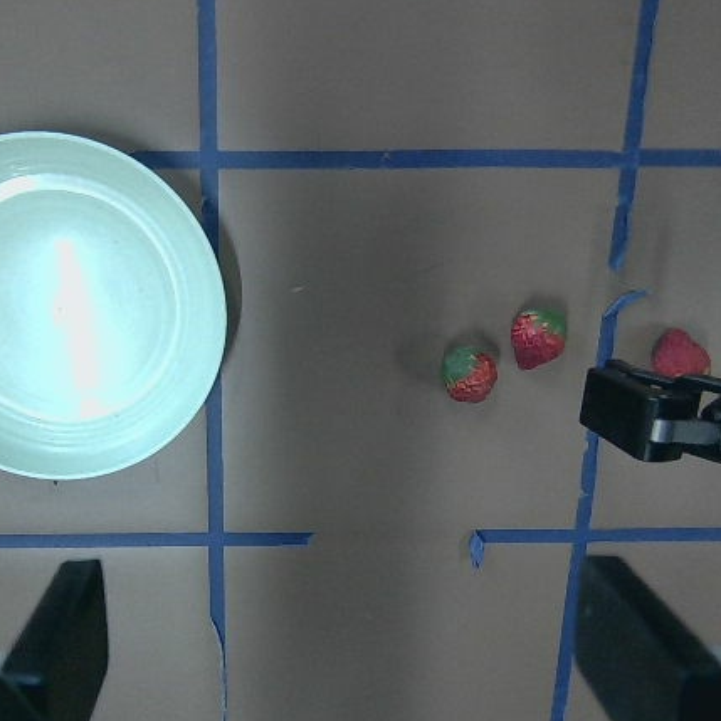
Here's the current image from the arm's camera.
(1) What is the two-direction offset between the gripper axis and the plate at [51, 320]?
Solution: left: 0.154 meters / up: 0.013 meters
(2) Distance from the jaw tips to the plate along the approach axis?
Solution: approximately 0.308 meters
